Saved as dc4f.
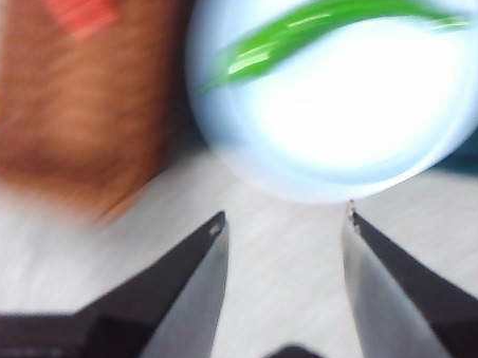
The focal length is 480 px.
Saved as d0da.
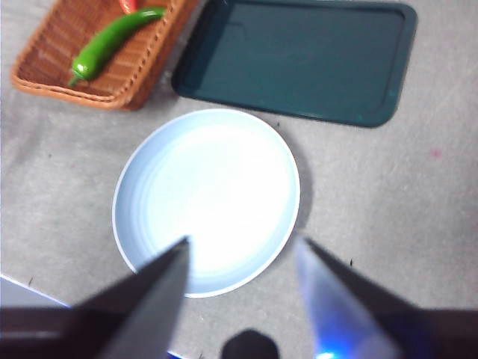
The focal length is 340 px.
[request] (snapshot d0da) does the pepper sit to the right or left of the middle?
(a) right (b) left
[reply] (b)
